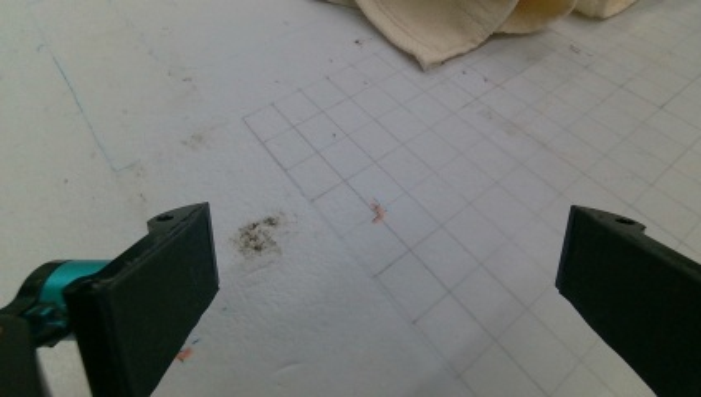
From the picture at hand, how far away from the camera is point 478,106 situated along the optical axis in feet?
0.685

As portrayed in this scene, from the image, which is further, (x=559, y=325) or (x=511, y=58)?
(x=511, y=58)

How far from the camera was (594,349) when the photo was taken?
0.133 m

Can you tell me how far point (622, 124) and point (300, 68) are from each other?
19.2cm

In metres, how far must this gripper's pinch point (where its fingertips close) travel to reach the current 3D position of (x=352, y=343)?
0.052

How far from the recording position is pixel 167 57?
0.237 metres

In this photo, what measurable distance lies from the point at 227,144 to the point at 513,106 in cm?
16.4

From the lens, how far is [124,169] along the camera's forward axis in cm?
18.3

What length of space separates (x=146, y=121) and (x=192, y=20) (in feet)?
0.345

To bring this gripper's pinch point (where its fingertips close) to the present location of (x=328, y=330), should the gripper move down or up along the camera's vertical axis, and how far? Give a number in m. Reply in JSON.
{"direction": "down", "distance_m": 0.043}

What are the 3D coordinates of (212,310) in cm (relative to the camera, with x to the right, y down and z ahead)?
(-5.5, 4.4, 14.2)

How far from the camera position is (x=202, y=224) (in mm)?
89

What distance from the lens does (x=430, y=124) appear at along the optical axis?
200 mm

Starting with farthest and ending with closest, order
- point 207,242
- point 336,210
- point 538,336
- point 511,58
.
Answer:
1. point 511,58
2. point 336,210
3. point 538,336
4. point 207,242

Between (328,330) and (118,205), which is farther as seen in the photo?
(118,205)

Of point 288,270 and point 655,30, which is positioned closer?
point 288,270

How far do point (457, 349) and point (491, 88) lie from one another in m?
0.156

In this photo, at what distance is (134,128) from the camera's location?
0.200 m

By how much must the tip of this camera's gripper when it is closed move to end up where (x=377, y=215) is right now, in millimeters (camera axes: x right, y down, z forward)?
(3, 0, 53)

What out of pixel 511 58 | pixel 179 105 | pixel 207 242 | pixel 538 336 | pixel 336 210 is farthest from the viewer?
pixel 511 58

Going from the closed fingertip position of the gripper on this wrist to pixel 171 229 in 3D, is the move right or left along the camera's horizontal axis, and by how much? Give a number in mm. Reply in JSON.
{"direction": "left", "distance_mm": 49}

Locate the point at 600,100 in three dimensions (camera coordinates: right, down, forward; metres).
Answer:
(0.149, -0.059, 0.212)

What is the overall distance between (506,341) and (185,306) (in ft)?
0.377

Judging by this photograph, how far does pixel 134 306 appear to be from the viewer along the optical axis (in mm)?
61

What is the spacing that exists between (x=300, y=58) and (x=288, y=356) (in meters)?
0.182

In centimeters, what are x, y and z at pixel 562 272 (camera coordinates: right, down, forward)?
(5.6, 1.9, 9.4)

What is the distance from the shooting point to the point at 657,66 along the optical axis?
0.230 m
